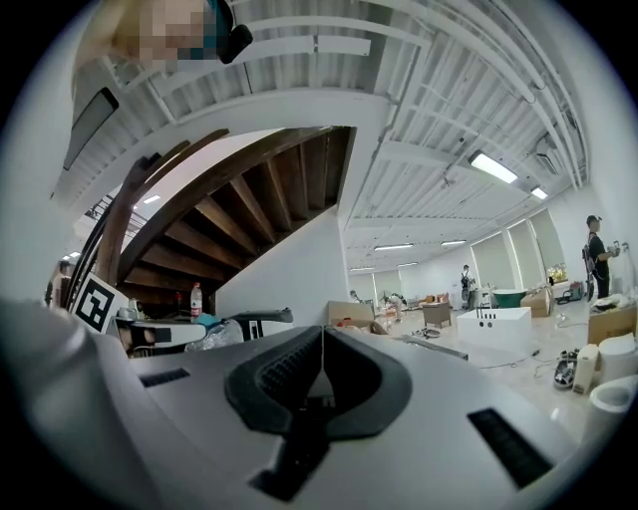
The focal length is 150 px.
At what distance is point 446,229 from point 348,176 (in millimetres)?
3745

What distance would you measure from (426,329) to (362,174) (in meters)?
4.590

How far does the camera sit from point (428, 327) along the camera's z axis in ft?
13.219

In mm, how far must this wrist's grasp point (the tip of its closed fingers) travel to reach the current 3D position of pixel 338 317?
1766

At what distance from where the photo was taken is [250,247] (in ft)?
5.339

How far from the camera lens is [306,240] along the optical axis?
2030 mm

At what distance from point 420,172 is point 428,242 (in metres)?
3.198

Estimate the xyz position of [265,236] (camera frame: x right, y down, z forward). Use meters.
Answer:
(-0.669, -0.200, 1.665)

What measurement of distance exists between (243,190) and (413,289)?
5.990m

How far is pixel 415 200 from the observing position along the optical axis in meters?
2.350

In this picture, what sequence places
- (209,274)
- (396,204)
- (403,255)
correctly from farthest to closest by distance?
(403,255) > (396,204) > (209,274)

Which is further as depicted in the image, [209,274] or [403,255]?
[403,255]

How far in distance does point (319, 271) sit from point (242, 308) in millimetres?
1117

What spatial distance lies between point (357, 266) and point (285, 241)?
10.696 ft

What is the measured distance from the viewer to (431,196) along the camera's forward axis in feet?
7.261

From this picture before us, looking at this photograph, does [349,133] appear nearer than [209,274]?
Yes

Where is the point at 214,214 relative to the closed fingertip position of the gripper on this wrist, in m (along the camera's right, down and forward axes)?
(-0.798, -0.344, 0.850)

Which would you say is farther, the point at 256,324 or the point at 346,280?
the point at 346,280

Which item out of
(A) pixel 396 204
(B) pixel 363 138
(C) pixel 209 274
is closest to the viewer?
(B) pixel 363 138

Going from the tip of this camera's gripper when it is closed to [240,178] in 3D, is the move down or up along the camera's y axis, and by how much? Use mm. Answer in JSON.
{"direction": "up", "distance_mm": 584}

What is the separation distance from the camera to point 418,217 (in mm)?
3004

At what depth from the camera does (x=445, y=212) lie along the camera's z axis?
2.760m

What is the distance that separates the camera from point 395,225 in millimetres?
2953

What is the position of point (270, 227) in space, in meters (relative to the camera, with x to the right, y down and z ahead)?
(-0.621, -0.309, 1.696)

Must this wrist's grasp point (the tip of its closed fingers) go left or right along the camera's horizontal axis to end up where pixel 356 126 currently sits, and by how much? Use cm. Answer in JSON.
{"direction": "right", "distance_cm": 25.2}

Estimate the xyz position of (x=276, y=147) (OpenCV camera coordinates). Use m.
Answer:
(-0.304, -0.685, 0.832)

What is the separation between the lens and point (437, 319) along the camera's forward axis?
374.1 cm
